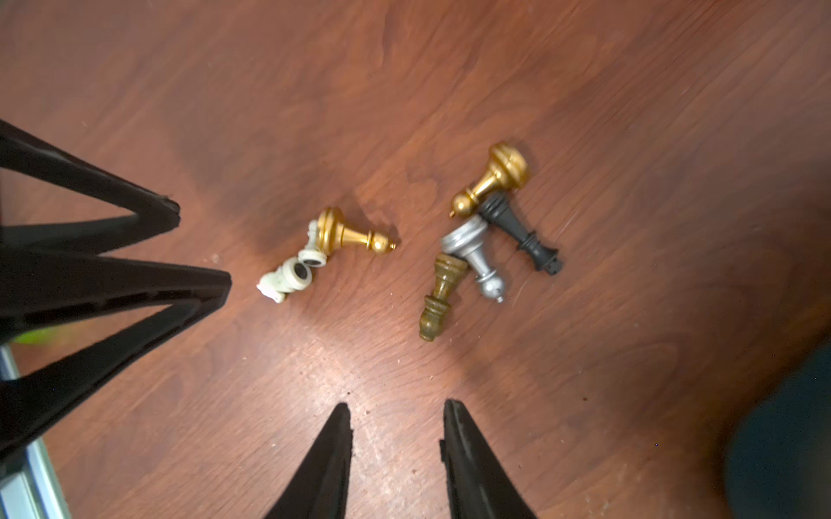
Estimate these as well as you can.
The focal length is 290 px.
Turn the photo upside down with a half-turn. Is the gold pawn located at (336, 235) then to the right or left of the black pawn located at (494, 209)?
Right

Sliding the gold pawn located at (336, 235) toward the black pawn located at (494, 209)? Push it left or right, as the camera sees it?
Right

